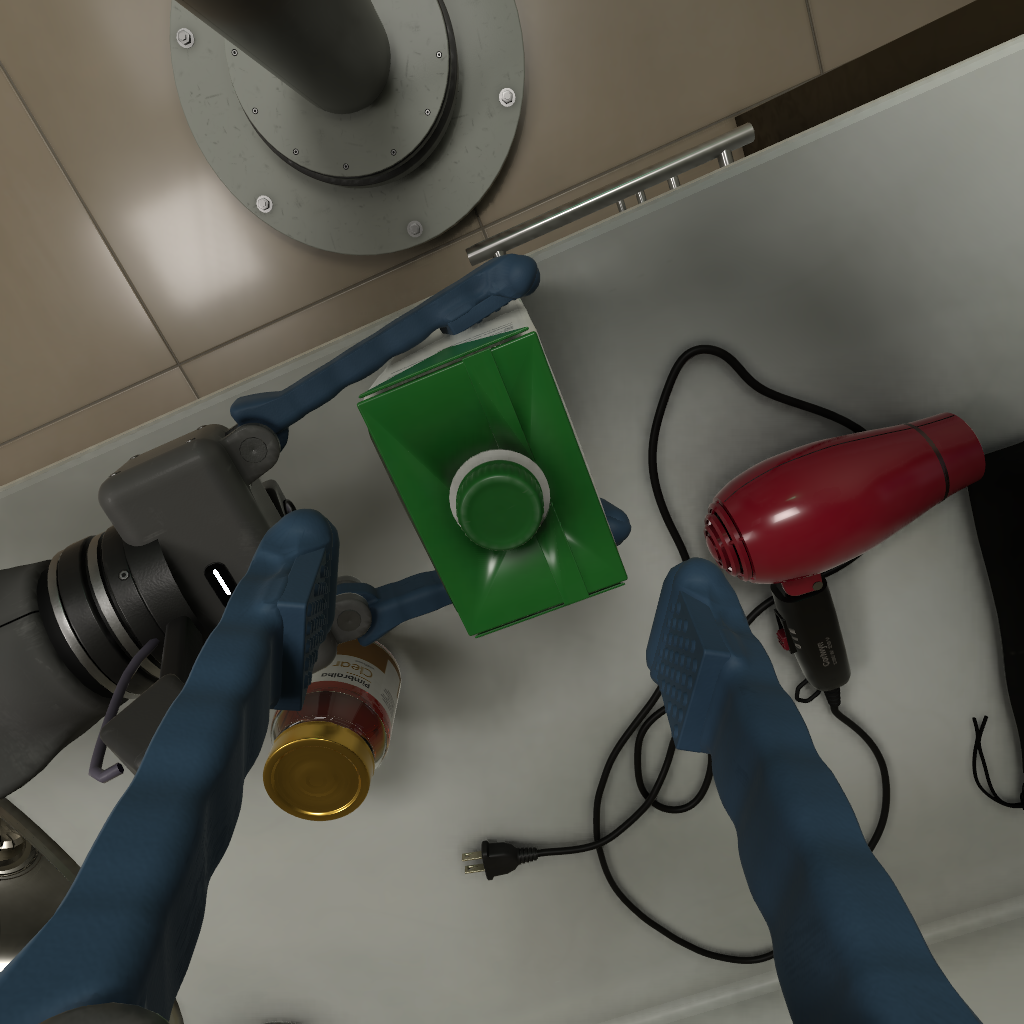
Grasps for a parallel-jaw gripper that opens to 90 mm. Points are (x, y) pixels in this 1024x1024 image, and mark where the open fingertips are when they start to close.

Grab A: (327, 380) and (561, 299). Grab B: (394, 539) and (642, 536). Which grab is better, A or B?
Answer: B

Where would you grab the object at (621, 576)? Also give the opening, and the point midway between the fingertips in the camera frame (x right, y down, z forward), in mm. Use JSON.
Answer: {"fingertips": [[385, 523], [612, 436]], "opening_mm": 83, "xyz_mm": [-5, -11, 237]}

